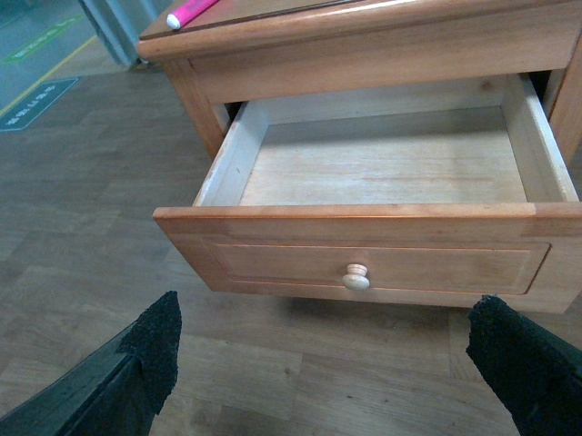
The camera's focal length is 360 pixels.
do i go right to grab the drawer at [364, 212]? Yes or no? yes
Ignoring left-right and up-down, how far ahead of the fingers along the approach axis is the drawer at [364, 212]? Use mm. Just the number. 163
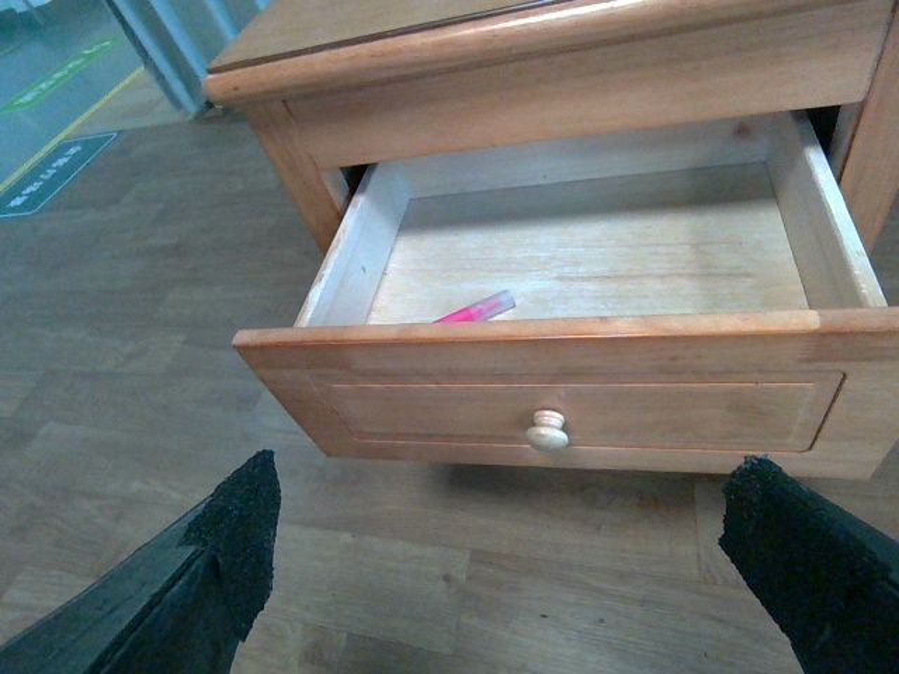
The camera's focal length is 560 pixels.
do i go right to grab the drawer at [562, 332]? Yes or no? yes
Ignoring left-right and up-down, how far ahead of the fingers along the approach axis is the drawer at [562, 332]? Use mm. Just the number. 161
